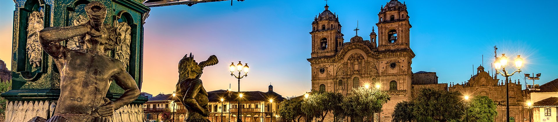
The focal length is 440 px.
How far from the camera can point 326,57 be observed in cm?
6406

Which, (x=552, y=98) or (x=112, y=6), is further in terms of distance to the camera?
(x=552, y=98)

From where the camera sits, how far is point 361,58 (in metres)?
61.3

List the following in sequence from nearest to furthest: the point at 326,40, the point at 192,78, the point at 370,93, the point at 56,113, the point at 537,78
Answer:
the point at 56,113, the point at 192,78, the point at 537,78, the point at 370,93, the point at 326,40

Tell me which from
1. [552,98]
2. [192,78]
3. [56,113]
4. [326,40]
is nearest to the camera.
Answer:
[56,113]

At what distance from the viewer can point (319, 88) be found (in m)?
64.1

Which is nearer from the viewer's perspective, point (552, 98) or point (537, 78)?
point (537, 78)

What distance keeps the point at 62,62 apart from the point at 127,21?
1.68 metres

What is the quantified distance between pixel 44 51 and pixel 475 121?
4881cm

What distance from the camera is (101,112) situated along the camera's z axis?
341cm

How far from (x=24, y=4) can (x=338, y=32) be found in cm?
6361

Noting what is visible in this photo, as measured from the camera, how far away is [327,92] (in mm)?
55344

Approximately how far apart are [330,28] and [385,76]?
11.3 meters

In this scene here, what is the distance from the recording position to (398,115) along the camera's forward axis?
49.6 m

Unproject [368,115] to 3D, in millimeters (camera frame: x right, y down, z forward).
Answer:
(8762, 5360, 43500)

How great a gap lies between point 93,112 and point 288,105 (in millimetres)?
47896

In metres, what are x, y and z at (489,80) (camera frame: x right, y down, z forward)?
(27.37, 2.59, 57.56)

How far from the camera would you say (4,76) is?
41469 mm

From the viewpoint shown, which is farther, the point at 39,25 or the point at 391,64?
the point at 391,64

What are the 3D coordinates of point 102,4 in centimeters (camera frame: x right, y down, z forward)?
(-138, -44, 346)

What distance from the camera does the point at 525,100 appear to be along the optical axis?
186 ft

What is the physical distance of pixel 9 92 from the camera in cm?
429

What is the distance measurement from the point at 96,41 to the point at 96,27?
109 mm
